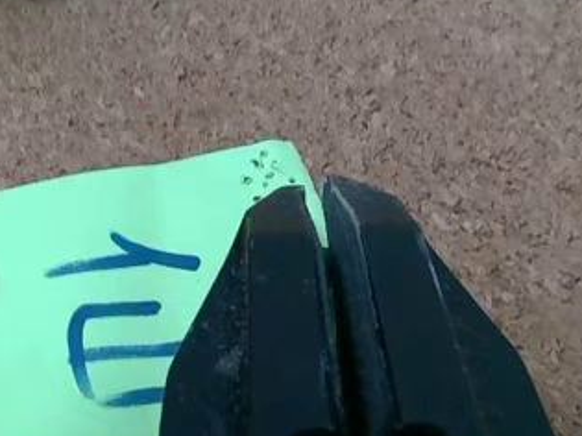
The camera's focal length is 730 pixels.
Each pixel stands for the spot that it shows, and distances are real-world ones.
The direct distance between pixel (569, 324) and pixel (48, 366) works out to 7.9 cm.
From the camera, pixel (485, 82) is more distant than pixel (48, 366) by 2.6 cm.
The image puts pixel (97, 180) at a depth of 12.7 cm.
From the lens, pixel (97, 226) is about 12.3 cm away.
From the look of it, pixel (468, 165) is 12.9 cm from the camera.
Straight-line distance, pixel (302, 165) to pixel (97, 180): 3.6 cm.
